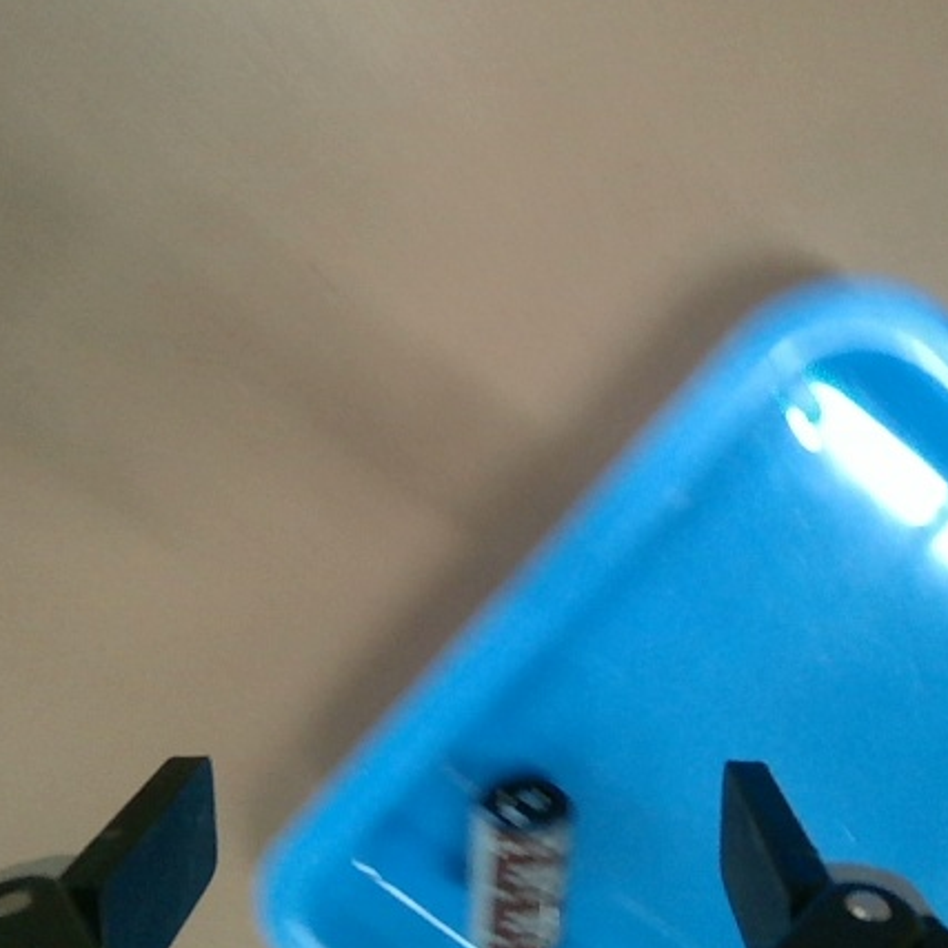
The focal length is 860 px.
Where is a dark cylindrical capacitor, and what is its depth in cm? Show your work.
Pixel: (522, 827)
Opposite edges: (468, 865), (566, 872)
Size in pixels = sqrt((566 - 468)**2 + (872 - 865)**2) = 98 px
Physical size ~ 2.8 cm
Depth = focal length * physical size / size in pixels = 860 * 2.8 / 98 = 24.6 cm
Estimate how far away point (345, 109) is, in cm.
22.4
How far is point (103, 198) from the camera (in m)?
0.23
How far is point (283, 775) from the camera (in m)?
0.27
